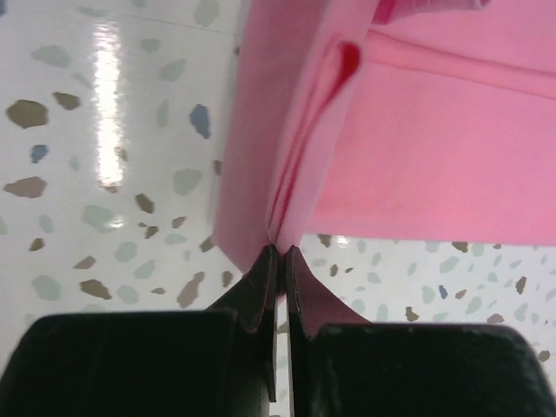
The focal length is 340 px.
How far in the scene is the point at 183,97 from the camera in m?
0.192

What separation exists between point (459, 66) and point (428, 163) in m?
0.065

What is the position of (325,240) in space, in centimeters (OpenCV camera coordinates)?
(2.9, 1.9, 24.7)

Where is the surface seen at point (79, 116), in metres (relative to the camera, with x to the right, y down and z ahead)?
(-0.111, -0.052, 0.183)

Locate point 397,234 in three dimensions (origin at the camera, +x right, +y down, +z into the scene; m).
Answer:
(0.085, 0.015, 0.259)

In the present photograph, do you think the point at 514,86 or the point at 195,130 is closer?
the point at 195,130

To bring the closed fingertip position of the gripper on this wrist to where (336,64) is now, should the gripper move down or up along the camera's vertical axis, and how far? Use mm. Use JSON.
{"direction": "up", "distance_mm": 85}

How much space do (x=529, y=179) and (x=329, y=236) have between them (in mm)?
170

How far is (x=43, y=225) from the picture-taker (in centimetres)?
19.8

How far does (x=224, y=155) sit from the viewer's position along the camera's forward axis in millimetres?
209

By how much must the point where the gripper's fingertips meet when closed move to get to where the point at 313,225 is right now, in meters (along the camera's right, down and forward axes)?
(0.021, -0.010, 0.089)

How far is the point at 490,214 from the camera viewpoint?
0.273 metres

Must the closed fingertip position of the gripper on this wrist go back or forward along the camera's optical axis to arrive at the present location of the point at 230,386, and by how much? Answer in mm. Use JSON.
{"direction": "back", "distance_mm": 109}

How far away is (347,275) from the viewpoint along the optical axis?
0.264m

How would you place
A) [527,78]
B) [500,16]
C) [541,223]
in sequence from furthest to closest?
1. [541,223]
2. [527,78]
3. [500,16]

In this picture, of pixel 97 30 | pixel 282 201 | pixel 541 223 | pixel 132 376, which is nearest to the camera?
pixel 132 376

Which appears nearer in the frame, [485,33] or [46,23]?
[46,23]

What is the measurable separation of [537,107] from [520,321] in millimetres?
208

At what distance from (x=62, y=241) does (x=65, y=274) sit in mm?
22

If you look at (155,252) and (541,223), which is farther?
(541,223)

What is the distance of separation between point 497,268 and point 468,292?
33 mm

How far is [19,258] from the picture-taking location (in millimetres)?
201

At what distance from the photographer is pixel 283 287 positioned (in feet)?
0.432

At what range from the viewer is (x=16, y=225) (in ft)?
0.639

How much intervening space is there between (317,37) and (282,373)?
250 millimetres

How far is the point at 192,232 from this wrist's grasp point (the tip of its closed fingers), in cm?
9.3

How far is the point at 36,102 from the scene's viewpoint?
0.176 m
